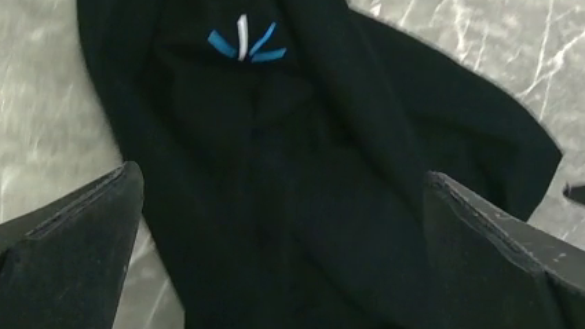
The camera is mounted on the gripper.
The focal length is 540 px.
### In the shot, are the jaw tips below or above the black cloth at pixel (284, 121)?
below

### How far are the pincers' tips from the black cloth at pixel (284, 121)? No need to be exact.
approximately 7 inches

